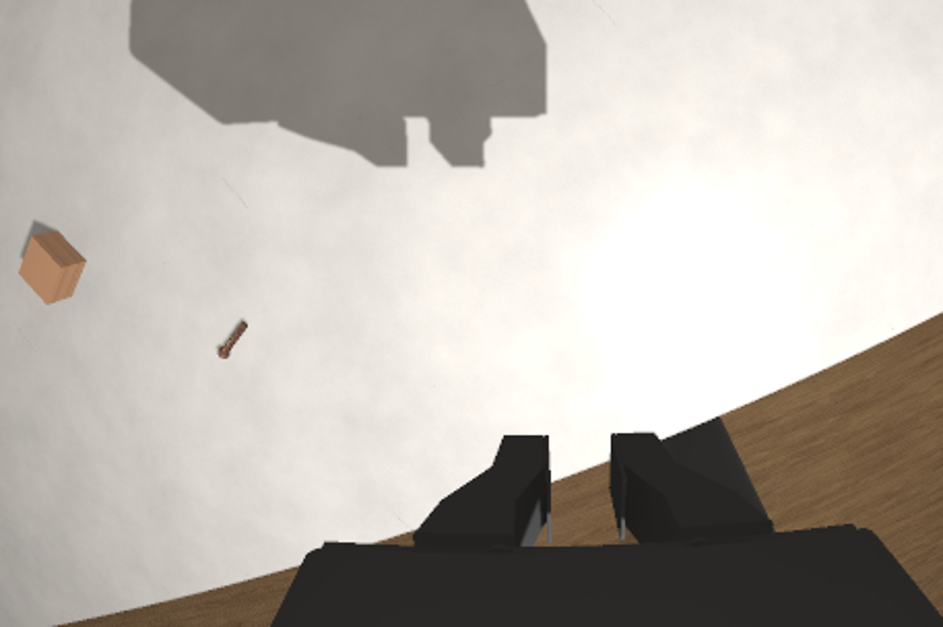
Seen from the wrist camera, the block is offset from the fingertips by 32.9 centimetres left.
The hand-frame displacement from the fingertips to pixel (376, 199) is 9.9 centimetres left, 4.8 centimetres up and 21.6 centimetres forward.
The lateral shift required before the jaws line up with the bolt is 19.8 centimetres left.
